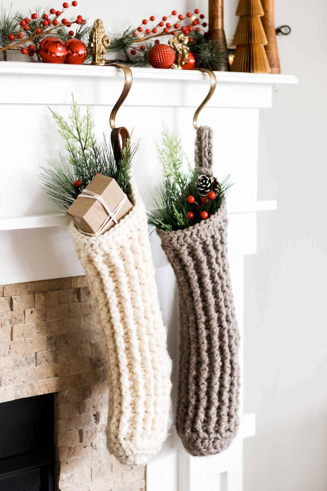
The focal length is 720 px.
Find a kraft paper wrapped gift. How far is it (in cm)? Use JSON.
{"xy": [99, 206], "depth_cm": 113.7}
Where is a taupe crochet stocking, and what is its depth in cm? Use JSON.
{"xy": [206, 325], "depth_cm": 129.3}
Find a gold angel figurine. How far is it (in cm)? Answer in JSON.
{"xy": [98, 42], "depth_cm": 119.4}
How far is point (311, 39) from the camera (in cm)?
159.5
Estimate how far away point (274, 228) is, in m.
1.68
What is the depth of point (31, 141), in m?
1.20
